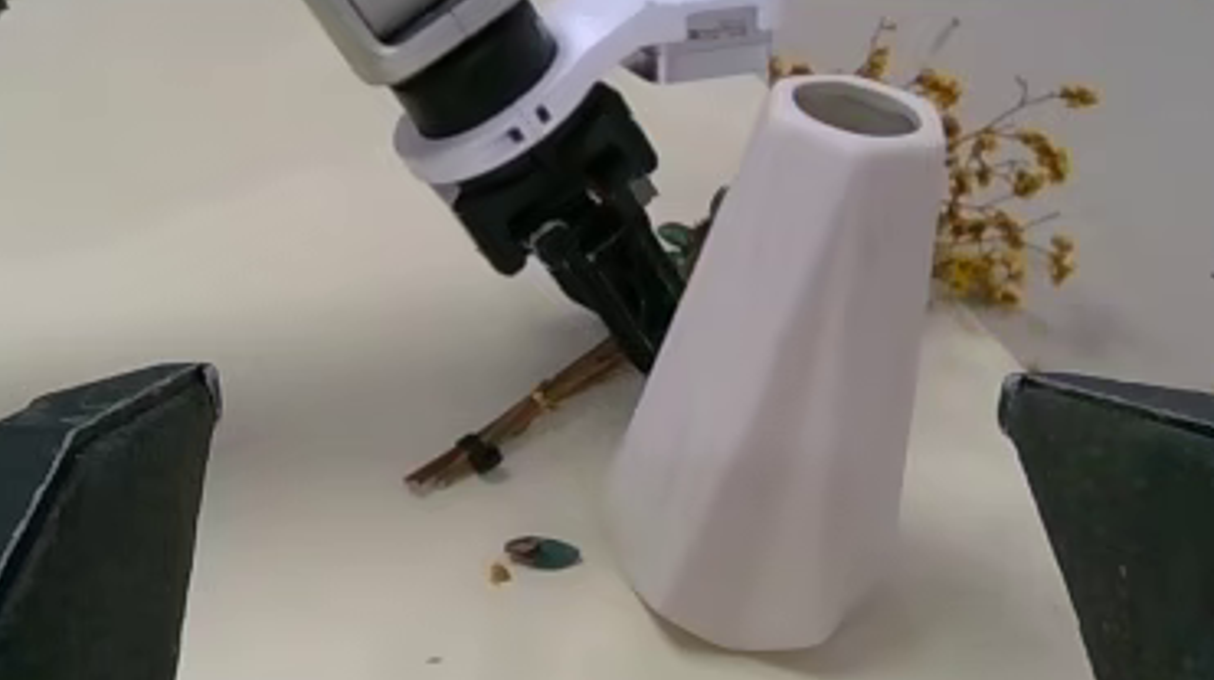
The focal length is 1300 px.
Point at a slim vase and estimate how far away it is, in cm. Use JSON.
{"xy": [793, 357], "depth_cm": 30.1}
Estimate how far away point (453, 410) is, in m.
0.419
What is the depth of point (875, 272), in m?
0.294
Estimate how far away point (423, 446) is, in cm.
40.4
